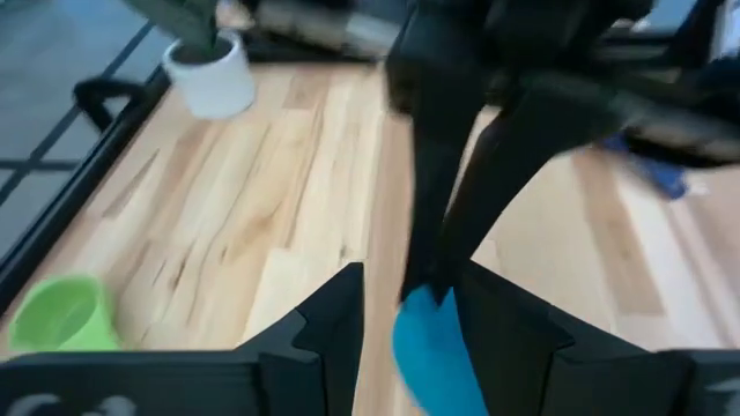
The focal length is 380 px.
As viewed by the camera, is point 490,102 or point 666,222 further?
point 666,222

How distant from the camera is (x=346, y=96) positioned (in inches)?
20.38

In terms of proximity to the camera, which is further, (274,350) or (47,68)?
(47,68)

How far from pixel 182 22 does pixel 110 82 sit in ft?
0.555

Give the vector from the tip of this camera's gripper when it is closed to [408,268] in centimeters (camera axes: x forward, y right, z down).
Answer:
(1.9, 0.2, 0.0)

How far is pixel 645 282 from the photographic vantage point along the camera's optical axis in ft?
1.087

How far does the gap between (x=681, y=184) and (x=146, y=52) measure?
289.5cm

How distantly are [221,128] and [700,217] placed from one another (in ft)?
1.800

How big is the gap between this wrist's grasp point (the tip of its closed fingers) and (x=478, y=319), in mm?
27

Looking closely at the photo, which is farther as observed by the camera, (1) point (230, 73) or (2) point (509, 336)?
(1) point (230, 73)

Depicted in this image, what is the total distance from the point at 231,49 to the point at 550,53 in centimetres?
45.8

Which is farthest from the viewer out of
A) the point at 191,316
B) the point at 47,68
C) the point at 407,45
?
the point at 47,68

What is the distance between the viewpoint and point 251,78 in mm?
503

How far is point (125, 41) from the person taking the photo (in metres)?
2.505

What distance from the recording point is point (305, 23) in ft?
0.447

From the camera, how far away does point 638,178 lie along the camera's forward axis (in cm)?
40.6

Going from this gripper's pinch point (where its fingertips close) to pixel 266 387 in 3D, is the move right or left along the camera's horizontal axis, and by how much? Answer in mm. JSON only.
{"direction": "left", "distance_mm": 21}

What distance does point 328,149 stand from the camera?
454 mm

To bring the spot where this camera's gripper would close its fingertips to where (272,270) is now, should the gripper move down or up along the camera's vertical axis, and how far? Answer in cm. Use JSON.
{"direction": "down", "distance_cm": 3.7}

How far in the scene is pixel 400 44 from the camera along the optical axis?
0.110 m

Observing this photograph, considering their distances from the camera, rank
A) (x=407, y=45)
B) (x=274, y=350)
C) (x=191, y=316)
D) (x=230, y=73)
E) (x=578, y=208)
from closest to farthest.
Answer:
1. (x=274, y=350)
2. (x=407, y=45)
3. (x=191, y=316)
4. (x=578, y=208)
5. (x=230, y=73)

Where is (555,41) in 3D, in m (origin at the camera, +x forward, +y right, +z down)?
(0.108, 0.053, -0.050)

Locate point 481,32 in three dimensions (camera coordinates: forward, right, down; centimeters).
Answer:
(10.9, 3.2, -5.2)

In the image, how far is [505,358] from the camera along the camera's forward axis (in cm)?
7.3

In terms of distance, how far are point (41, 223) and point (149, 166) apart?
11.9 centimetres

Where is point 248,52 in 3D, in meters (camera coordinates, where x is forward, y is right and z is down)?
(0.561, -0.189, -0.241)

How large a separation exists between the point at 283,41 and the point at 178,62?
0.387 metres
